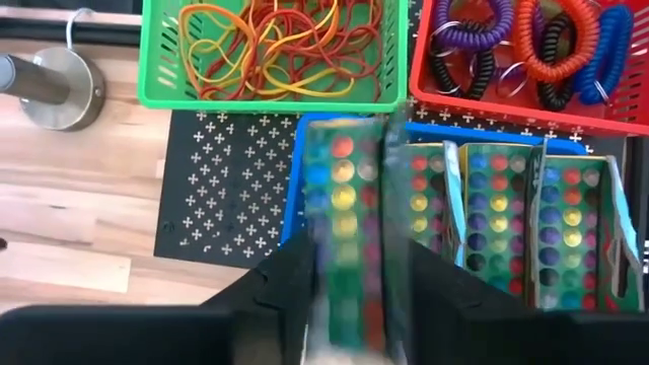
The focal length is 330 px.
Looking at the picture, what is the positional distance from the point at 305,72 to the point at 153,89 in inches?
3.91

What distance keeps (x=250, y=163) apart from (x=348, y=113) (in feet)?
0.29

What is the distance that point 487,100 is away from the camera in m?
0.23

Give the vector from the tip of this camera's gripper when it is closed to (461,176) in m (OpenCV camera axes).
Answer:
(0.047, -0.022, 0.025)

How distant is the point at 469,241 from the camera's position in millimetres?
128

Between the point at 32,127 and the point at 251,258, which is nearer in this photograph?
the point at 251,258

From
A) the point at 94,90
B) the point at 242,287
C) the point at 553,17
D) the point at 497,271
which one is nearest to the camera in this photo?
the point at 242,287

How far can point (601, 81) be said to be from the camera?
0.21 metres

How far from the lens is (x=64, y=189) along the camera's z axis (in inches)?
15.61

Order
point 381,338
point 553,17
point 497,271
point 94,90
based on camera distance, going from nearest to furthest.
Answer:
point 381,338 < point 497,271 < point 553,17 < point 94,90

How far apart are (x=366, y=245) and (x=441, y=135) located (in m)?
0.10

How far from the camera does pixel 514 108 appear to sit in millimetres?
173

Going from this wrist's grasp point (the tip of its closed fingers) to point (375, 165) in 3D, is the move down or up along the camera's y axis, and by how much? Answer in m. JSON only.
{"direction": "up", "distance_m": 0.024}

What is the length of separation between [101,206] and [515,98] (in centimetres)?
43.9

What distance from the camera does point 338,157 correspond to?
0.316 feet

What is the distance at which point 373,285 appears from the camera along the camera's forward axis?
0.09 metres

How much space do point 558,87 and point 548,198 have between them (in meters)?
0.13

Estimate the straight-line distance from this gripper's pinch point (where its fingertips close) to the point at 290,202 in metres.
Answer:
0.07

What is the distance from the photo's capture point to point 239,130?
24.0 cm

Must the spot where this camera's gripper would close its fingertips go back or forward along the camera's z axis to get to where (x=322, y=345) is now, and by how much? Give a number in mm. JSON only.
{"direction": "back", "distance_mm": 19}

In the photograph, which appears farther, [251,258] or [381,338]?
[251,258]

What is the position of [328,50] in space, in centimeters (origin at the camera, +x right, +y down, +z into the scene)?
(0.4, -9.4, 22.8)

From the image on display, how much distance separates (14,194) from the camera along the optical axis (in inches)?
15.80

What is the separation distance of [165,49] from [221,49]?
1.66 inches

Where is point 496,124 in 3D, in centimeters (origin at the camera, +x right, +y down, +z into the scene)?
(12.1, -4.2, 22.6)

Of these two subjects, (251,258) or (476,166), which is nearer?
(476,166)

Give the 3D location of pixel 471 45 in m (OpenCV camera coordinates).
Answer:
(0.090, -0.085, 0.198)
